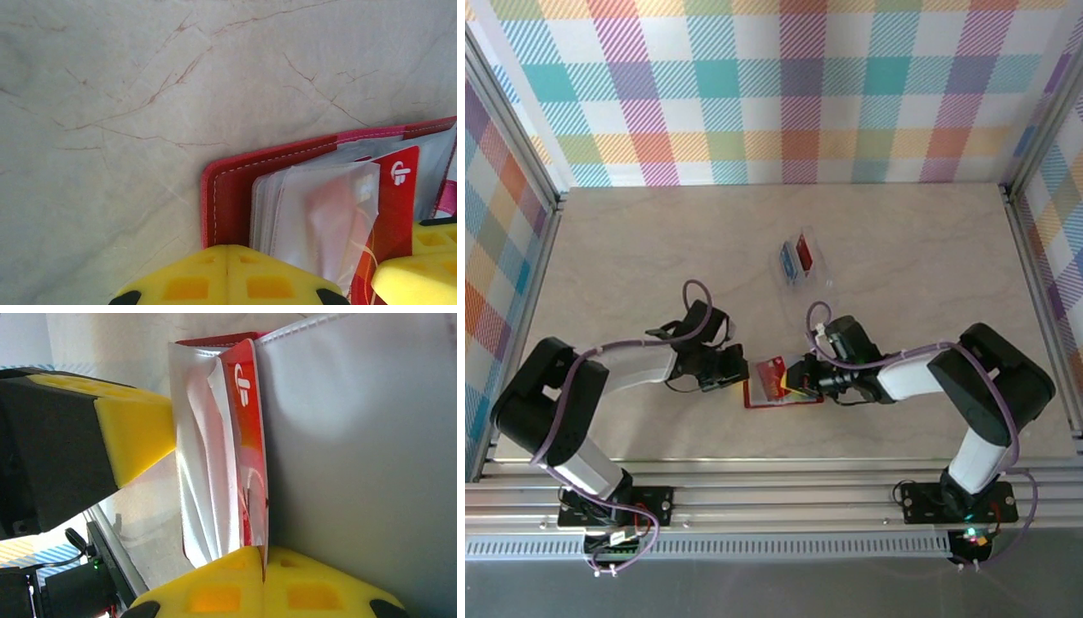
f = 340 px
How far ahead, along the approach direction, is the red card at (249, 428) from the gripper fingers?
0.016 meters
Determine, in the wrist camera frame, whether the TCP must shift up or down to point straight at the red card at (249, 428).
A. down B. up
B
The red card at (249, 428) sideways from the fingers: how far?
0.004 meters left
